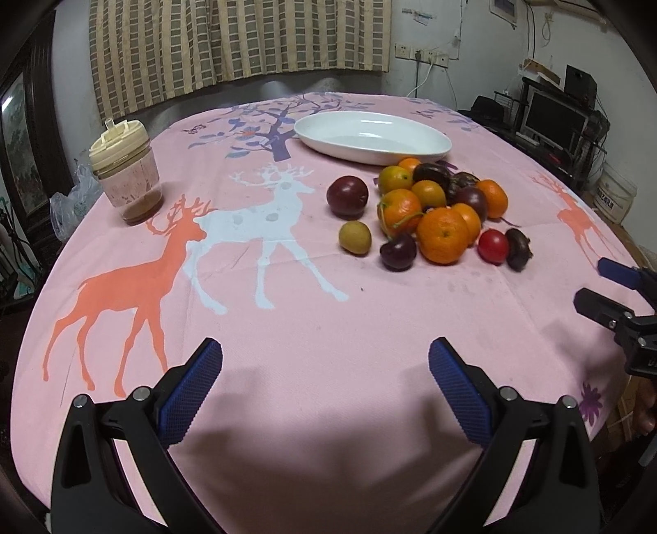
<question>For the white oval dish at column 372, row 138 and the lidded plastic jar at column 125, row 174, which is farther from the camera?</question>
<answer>white oval dish</answer>
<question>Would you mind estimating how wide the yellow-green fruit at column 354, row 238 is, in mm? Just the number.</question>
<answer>28</answer>
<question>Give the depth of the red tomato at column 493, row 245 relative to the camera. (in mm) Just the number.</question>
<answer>184</answer>
